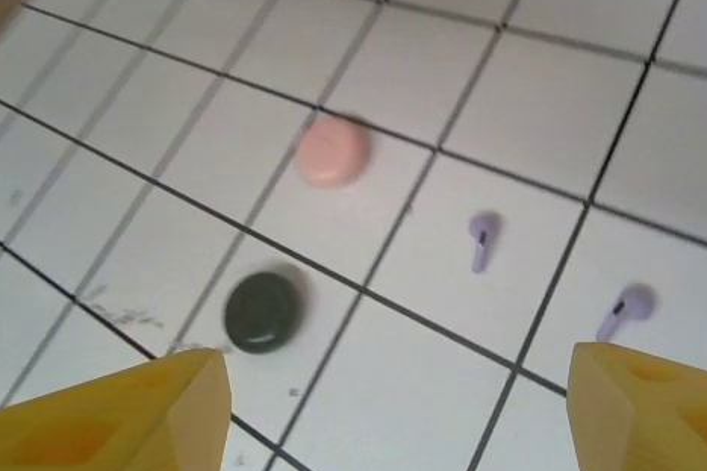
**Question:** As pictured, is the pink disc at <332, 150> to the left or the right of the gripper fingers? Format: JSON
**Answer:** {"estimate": "left"}

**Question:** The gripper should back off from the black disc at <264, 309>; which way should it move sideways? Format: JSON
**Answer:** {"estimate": "right"}

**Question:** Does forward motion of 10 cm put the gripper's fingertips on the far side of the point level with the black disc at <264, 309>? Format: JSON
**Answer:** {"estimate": false}

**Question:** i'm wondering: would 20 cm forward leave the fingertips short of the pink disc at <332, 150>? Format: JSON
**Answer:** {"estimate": true}

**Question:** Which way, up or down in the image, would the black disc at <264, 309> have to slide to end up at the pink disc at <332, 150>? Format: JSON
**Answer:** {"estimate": "up"}

